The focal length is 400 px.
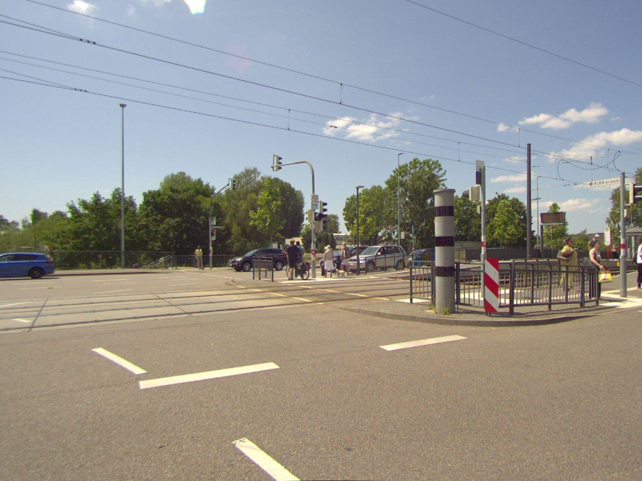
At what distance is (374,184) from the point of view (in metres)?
75.5

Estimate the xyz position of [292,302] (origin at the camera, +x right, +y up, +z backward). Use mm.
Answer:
(-669, -1417, -9461)

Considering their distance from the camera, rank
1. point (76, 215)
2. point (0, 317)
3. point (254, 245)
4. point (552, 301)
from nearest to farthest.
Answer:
point (0, 317) → point (552, 301) → point (76, 215) → point (254, 245)

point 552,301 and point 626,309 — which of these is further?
point 552,301

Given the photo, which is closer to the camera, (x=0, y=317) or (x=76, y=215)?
(x=0, y=317)

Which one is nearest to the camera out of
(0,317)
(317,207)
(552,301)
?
(0,317)

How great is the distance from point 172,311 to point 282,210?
5927 centimetres

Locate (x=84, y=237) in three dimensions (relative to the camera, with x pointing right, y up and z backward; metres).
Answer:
(-30.96, 0.35, -52.96)

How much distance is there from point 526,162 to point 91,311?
29902mm

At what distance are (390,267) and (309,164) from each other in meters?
7.71

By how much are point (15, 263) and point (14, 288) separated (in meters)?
10.3

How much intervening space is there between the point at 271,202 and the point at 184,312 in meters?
30.4

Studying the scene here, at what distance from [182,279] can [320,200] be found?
22.8ft

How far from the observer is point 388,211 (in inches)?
2771

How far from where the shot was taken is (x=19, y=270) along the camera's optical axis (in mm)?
21953

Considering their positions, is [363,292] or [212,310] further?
[363,292]

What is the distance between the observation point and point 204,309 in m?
8.46

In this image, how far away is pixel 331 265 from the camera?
19.6 metres

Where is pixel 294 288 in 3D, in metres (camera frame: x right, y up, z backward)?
(-0.81, -1.43, -12.20)

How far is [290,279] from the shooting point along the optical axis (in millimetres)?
15654

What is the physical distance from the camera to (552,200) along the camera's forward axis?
6418cm

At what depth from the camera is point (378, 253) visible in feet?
79.6

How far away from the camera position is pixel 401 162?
221 ft
